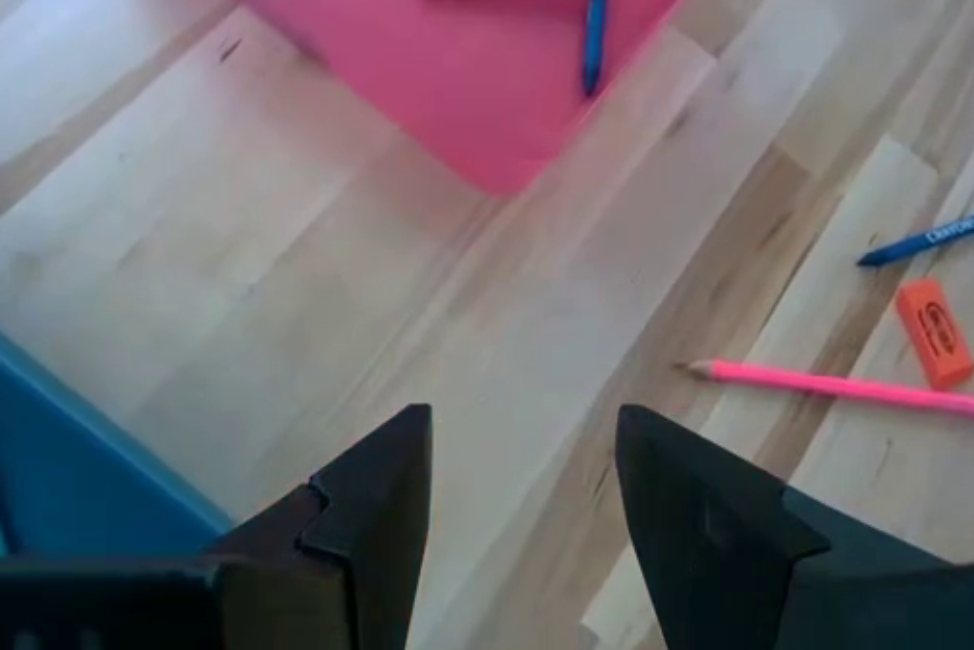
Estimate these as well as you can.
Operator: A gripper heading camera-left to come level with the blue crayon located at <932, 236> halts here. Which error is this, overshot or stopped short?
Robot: overshot
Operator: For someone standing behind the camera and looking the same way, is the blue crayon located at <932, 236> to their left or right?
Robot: right
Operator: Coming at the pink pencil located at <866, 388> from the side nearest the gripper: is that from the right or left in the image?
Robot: left
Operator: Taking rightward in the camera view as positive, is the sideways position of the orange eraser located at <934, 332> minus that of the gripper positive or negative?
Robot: positive
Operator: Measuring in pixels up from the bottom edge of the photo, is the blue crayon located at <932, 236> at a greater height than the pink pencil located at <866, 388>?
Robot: yes
